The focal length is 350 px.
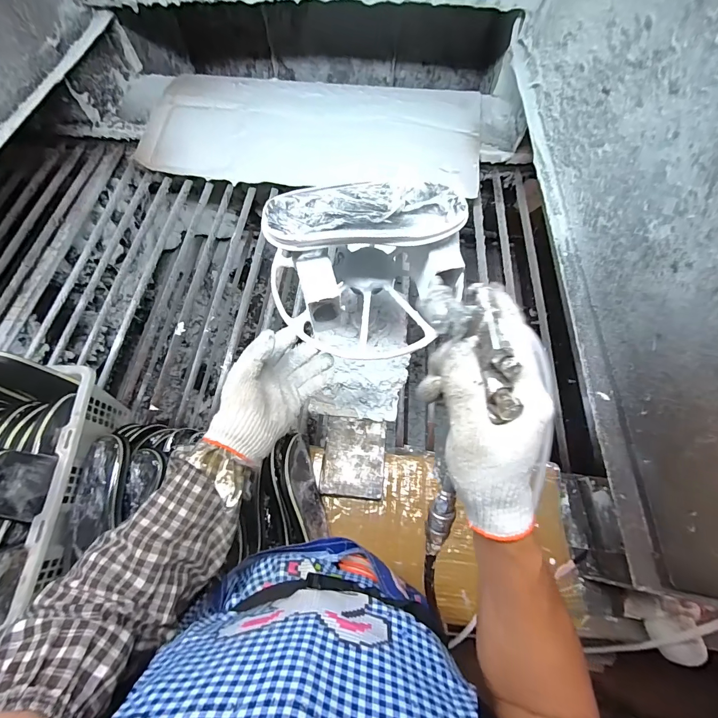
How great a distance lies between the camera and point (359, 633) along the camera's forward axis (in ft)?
0.984

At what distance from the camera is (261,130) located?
104.6cm

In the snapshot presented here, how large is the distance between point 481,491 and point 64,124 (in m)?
1.524

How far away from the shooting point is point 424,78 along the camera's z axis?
1.449 metres

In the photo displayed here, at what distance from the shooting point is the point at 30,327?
876mm

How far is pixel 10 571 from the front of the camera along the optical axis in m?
0.436

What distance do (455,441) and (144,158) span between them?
1.216 metres

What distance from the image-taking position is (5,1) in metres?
0.775

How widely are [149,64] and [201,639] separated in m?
1.716

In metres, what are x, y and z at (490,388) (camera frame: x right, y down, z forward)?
(0.088, 0.019, 0.237)

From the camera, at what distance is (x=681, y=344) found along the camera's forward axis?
437mm

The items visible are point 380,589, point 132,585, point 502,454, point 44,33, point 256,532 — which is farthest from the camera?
point 44,33

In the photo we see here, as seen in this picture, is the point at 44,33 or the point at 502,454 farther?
the point at 44,33

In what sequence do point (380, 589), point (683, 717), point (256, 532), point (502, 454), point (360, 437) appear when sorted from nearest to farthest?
point (502, 454), point (380, 589), point (256, 532), point (360, 437), point (683, 717)

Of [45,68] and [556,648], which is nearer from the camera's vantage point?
[556,648]

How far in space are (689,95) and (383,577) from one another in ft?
2.380

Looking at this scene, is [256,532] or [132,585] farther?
[256,532]

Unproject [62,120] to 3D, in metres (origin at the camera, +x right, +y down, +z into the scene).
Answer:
(-0.911, -0.733, 1.047)

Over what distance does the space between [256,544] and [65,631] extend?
0.255m

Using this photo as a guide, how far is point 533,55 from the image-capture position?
3.031 ft

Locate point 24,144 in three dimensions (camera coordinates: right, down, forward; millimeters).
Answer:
(-985, -632, 1004)

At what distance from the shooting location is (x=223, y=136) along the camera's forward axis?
103.3 centimetres

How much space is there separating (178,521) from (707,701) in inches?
63.47
